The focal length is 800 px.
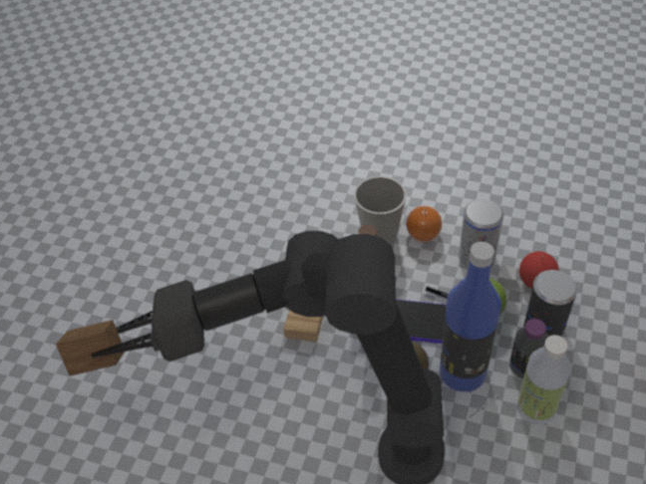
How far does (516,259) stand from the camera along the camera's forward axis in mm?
1399

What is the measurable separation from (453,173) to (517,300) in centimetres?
31.7

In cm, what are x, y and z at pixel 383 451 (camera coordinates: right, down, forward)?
(8.7, 30.1, 114.1)

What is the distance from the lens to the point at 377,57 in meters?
1.79

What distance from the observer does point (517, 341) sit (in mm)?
1198

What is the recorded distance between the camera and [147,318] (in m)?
1.01

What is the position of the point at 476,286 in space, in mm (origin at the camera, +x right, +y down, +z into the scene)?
(206, 60, 1064)

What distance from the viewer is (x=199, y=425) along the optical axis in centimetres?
122.3

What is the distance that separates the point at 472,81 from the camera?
1.72 meters

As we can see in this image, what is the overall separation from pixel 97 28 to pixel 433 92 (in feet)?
2.68

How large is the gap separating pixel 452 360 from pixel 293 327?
0.27 metres

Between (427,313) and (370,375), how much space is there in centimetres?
15.0

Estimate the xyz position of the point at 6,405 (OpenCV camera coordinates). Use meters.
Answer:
(-0.492, 0.255, 1.265)

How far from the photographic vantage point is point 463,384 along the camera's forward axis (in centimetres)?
121.9

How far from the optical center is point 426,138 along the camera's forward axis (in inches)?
63.44

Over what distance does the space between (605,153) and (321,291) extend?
0.90 m

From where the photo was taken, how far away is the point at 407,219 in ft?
4.65
